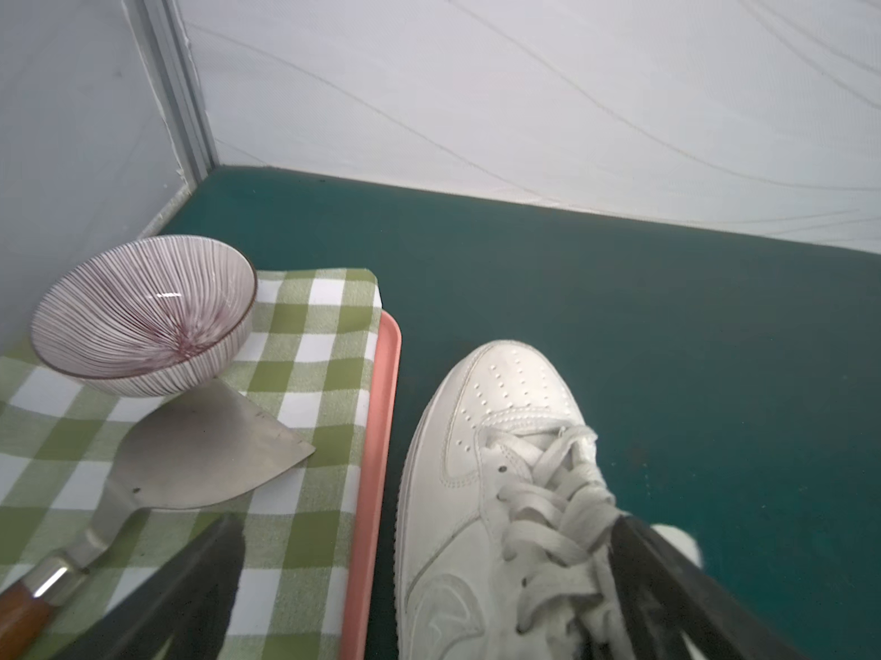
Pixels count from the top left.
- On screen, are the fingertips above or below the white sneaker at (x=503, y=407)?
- Below
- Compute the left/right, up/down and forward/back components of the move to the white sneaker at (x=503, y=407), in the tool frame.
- 3.6 cm right, 3.1 cm down, 9.1 cm forward
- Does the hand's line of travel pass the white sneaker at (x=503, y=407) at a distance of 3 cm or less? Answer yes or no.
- No
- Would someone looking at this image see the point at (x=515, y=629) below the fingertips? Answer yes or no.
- Yes
